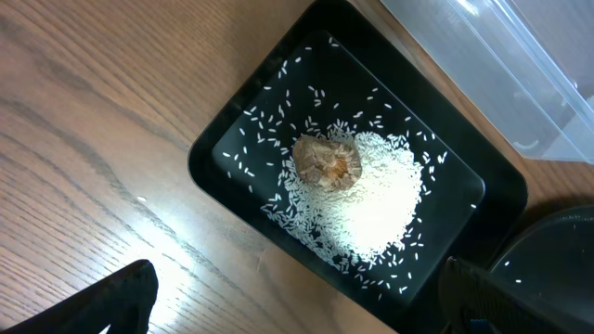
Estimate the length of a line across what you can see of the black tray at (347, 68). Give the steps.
Real size ≈ 29.0 cm
Opposite edges: (251, 77), (486, 264)
Apparent size = √((486 − 251)² + (264 − 77)²) = 300 px
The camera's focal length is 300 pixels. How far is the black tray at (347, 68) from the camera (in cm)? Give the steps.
Depth = focal length × real size / apparent size = 300 × 29.0 / 300 = 29.0 cm
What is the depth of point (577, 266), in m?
0.347
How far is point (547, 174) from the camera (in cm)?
34.4
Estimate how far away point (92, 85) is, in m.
0.240
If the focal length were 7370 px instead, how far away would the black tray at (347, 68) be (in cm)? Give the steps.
Depth = focal length × real size / apparent size = 7370 × 29.0 / 300 = 712.4 cm
